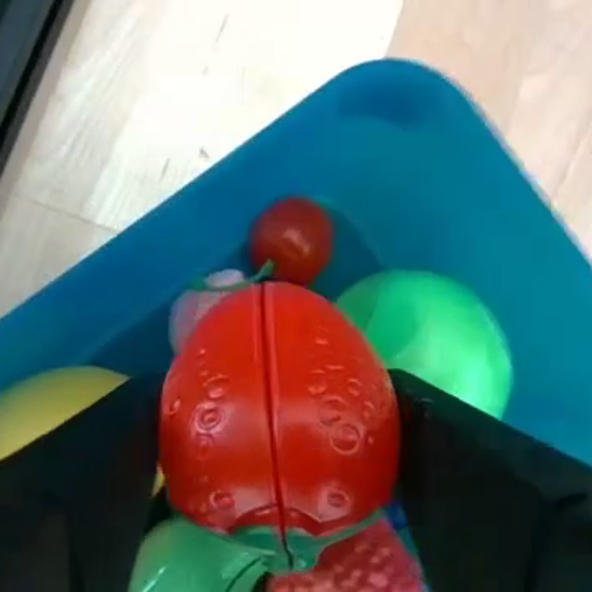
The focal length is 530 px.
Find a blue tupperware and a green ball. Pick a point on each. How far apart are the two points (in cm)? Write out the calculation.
Blue tupperware: at (383, 147), depth ≈ 12.6 cm
Green ball: at (428, 326), depth ≈ 11.8 cm
Difference across the image ≈ 4.3 cm
Depth difference = 12.6 - 11.8 = 0.8 cm
Distance = √(difference across the image² + depth difference²) = √(4.3² + 0.8²) = 4.4 cm
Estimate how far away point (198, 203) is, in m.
0.106
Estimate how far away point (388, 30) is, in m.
0.173
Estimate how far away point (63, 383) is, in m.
0.123
